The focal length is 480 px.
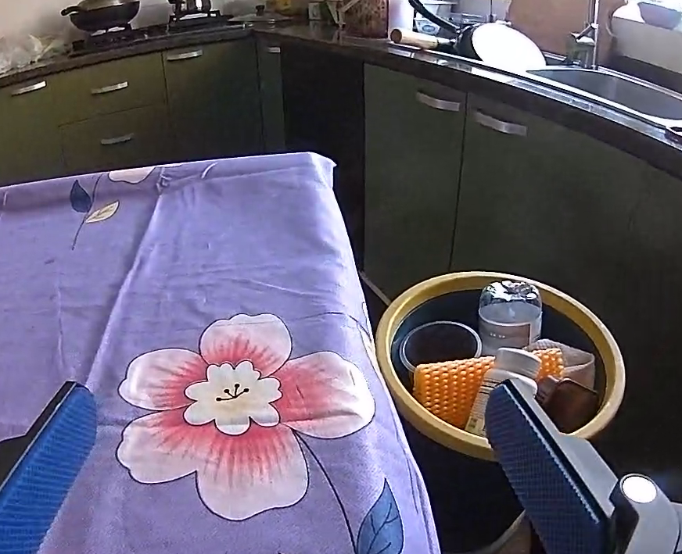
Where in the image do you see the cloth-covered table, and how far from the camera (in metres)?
[54, 288], 0.401 metres

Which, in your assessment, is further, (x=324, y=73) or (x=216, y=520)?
(x=324, y=73)

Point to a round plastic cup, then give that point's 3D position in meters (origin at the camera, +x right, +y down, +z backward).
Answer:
[439,344], at (0.098, 0.066, -0.468)

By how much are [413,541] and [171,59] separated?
1.936m

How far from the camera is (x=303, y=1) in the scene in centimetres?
220.4

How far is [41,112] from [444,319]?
181.4 cm

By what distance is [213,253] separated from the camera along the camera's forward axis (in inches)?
17.83

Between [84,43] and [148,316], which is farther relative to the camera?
[84,43]

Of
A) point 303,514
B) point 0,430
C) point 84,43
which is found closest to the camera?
point 303,514

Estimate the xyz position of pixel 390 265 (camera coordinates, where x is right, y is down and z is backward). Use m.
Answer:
(0.143, -0.033, -1.383)

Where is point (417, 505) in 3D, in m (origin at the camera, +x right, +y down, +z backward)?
(0.049, 0.140, -0.270)

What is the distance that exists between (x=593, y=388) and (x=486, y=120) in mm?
565

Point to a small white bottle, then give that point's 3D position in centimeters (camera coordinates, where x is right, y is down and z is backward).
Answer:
(515, 366), at (14.5, 7.4, -37.5)

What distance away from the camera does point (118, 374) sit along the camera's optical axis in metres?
0.314

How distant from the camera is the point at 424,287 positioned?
1.584ft

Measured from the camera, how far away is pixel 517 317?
452 mm

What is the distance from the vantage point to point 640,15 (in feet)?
3.038

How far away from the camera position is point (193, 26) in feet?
6.111

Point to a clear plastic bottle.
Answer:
[508,312]

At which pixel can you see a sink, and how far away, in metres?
(619,92), 0.938 metres

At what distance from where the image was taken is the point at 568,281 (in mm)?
780

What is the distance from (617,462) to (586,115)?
60.8 centimetres
